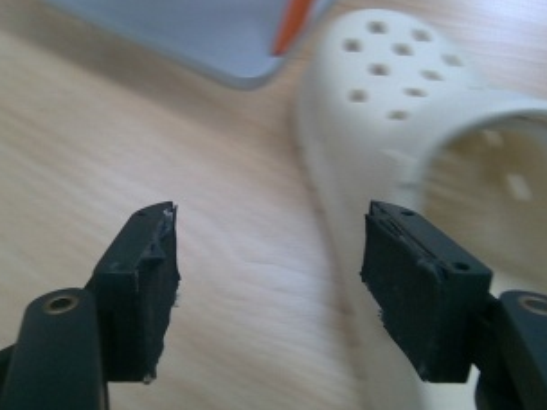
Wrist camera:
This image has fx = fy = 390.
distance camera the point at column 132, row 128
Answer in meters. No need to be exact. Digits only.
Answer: 0.27
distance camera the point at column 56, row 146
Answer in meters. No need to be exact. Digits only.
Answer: 0.26
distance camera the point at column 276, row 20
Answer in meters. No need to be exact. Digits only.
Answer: 0.30
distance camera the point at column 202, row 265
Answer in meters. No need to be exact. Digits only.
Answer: 0.23
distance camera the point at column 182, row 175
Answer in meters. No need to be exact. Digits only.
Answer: 0.25
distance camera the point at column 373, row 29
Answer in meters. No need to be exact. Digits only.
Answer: 0.24
